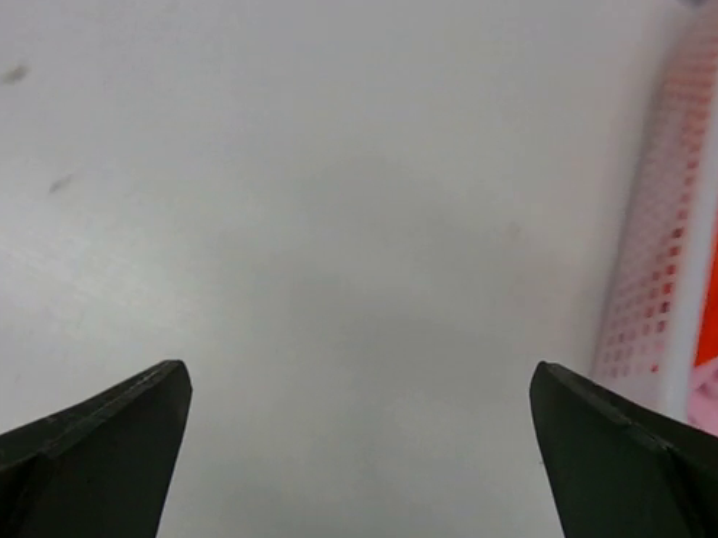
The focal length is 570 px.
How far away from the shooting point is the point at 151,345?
28.6 cm

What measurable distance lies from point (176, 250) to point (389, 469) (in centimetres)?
16.4

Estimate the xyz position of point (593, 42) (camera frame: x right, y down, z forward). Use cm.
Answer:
(16.4, -15.8, 40.4)

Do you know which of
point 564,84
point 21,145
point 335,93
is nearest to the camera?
point 21,145

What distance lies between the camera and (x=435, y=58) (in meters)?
0.364

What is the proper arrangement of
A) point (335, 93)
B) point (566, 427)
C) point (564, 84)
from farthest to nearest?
point (564, 84), point (335, 93), point (566, 427)

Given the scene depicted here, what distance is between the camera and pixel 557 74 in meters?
0.390

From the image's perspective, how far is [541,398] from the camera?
0.461 ft

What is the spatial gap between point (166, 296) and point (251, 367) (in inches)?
2.25

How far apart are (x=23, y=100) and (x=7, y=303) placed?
103 millimetres

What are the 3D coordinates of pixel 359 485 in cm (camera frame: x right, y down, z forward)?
(0.0, 11.7, 30.3)

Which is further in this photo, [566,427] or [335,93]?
[335,93]

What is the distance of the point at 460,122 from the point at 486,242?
78 millimetres

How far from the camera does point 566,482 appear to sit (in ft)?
0.398

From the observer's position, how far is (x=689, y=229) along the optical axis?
0.268 m

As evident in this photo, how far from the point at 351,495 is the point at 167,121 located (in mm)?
223

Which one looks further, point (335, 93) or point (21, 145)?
point (335, 93)

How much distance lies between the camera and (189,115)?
31.2cm

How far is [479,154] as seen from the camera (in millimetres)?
362

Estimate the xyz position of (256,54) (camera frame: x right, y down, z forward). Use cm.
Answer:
(-5.9, -12.2, 33.0)

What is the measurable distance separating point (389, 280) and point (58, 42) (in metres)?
0.216

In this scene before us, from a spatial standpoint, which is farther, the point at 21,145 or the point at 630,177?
the point at 630,177

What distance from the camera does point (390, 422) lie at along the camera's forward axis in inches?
12.38
